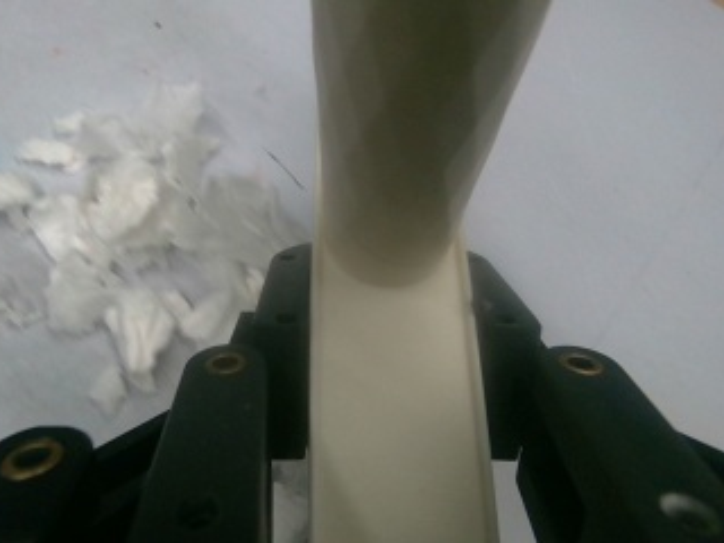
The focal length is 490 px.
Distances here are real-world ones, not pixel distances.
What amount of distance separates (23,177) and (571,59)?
26.0 cm

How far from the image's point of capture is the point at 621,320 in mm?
193

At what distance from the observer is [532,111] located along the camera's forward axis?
237 mm

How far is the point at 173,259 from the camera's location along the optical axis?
0.166m

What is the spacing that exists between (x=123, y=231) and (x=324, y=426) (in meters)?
0.125

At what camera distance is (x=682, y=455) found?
5.7 cm

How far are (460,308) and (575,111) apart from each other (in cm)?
19.7

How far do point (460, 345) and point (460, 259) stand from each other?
1.8cm

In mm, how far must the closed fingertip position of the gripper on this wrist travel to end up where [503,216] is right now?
111

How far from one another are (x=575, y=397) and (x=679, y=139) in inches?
9.35

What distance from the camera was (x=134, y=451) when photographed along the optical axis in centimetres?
6.5

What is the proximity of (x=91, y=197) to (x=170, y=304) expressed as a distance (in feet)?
0.168

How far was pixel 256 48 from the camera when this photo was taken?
8.71 inches

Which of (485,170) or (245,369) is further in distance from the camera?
(485,170)

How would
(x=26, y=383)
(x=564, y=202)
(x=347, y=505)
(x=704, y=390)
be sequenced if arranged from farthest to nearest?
(x=564, y=202), (x=704, y=390), (x=26, y=383), (x=347, y=505)

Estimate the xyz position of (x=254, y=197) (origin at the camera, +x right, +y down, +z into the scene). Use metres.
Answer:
(-0.041, -0.028, 0.184)

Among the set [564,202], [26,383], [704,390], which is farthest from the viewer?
[564,202]

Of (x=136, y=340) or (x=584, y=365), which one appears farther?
(x=136, y=340)

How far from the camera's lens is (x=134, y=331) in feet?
0.498

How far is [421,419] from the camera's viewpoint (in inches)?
2.97

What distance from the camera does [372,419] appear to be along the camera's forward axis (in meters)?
0.075

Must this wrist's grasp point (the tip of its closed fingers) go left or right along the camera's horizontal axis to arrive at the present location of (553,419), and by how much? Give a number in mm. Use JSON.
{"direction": "right", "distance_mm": 23}

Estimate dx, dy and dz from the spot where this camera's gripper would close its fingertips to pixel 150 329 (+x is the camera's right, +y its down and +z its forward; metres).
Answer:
(-0.070, 0.012, 0.041)

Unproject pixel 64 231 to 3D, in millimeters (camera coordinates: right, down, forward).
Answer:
(-102, -14, 163)

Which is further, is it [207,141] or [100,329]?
[207,141]

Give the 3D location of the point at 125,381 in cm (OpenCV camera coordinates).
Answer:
(-7.2, 3.4, 14.6)

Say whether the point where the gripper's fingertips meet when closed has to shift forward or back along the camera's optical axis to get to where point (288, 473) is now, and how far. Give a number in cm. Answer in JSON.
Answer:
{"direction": "forward", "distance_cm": 2.0}
